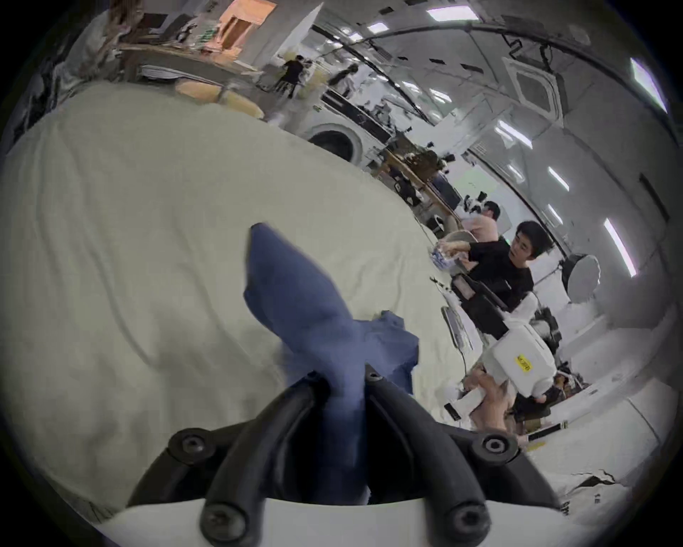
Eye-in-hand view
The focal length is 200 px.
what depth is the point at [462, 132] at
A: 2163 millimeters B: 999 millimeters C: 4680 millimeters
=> C: 4680 millimeters
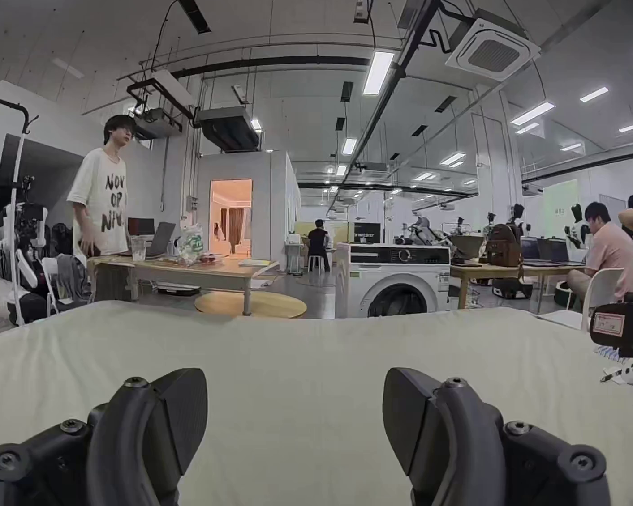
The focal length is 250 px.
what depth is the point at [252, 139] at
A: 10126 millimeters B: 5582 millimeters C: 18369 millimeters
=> B: 5582 millimeters
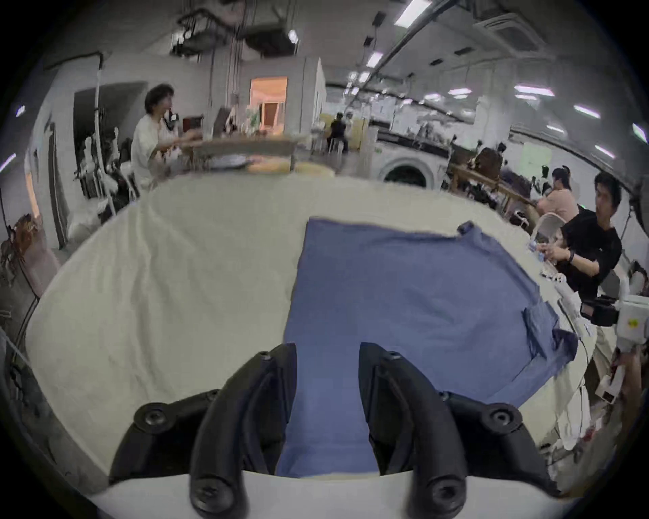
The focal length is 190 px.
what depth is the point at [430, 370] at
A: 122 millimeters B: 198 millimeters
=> B: 198 millimeters
